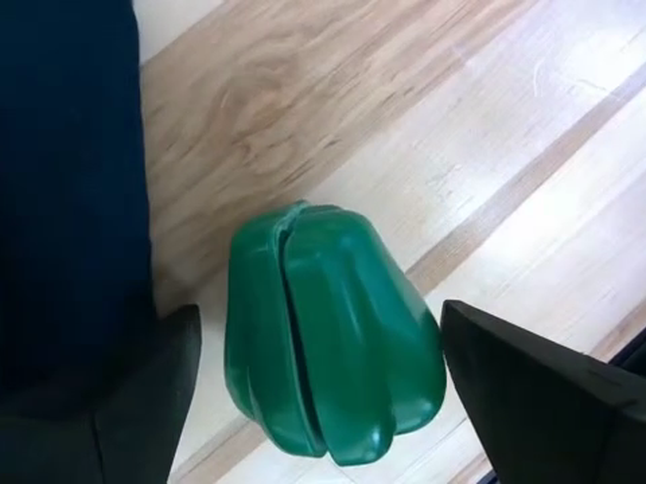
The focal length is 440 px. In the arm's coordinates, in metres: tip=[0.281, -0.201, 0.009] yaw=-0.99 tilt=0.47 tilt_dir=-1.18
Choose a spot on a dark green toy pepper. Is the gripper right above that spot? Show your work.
Dark green toy pepper: pixel (331, 342)
Spot straight below the gripper: (319, 322)
Error right in the picture ≈ -0.008 m (measured in the arm's xy plane; from this camera angle, the point appears right of the landing spot)
Error up in the picture ≈ 0.008 m (measured in the arm's xy plane; from this camera angle, the point appears below the landing spot)
Picture right, in the arm's axes = (cos(yaw), sin(yaw)) = (cos(-0.99), sin(-0.99)) = (0.549, -0.836)
Picture up, in the arm's axes = (-sin(yaw), cos(yaw)) = (0.836, 0.549)
Move = error right × picture right + error up × picture up = -0.008 × (0.549, -0.836) + 0.008 × (0.836, 0.549) = (0.002, 0.011) m
New position = tip + move = (0.281, -0.201) + (0.002, 0.011) = (0.283, -0.190) m
Distance to move = √(0.002² + 0.011²) = 0.011 m
Lined up (within 0.02 m)? 0.011 < 0.02, so yes
